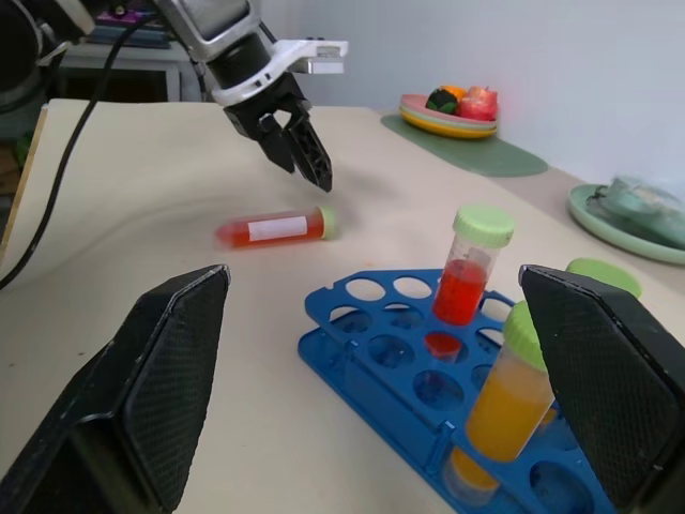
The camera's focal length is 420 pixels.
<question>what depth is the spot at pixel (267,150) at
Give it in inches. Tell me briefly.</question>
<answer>Looking through the camera, the spot at pixel (267,150) is about 15.0 in away.</answer>
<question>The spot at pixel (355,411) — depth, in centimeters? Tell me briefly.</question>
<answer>The spot at pixel (355,411) is at a depth of 25.9 cm.</answer>
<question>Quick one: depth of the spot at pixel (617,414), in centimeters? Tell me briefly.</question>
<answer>In this image, the depth of the spot at pixel (617,414) is roughly 6.7 cm.</answer>
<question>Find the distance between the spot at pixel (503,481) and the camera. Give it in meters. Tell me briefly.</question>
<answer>The range from the camera to the spot at pixel (503,481) is 0.187 m.</answer>
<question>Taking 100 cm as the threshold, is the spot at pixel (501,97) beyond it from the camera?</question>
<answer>No.</answer>
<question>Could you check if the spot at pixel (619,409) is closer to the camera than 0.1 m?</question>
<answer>Yes.</answer>
